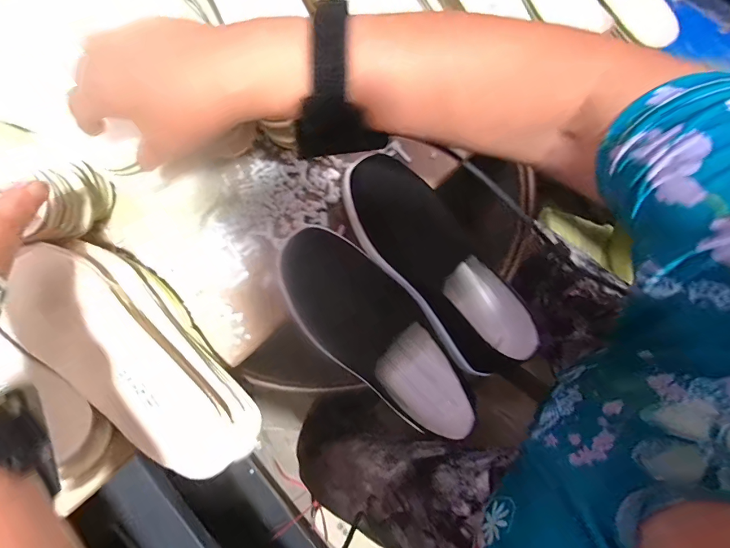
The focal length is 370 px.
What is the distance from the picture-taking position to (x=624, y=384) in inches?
10.27

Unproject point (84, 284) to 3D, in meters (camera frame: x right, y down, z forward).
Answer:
(-0.235, 0.009, 0.311)

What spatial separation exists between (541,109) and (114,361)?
362 millimetres

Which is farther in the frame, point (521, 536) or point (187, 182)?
point (187, 182)

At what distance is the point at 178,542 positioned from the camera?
54.0 centimetres

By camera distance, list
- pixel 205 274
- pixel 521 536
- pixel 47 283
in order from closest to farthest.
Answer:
1. pixel 521 536
2. pixel 47 283
3. pixel 205 274

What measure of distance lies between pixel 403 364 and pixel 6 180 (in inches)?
16.50

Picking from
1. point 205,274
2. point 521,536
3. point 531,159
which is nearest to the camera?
point 531,159

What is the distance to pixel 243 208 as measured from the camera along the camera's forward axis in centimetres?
40.8

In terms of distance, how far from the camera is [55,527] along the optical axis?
0.169 m

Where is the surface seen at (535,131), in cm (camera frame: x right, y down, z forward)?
(10.1, -8.4, 21.9)

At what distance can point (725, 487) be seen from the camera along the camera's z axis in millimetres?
188

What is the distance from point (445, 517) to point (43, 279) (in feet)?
1.541

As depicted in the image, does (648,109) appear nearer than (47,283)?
Yes

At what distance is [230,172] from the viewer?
1.360 feet

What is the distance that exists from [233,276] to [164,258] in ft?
0.260

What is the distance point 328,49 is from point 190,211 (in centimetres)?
27.0

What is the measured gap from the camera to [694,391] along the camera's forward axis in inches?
8.28

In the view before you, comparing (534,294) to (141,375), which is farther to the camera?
(534,294)

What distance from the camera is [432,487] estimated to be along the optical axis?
0.456 metres

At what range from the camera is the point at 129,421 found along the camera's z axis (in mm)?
307

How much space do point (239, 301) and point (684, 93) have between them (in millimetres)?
378

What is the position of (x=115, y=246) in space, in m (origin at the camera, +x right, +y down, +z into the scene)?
(-0.269, -0.030, 0.400)
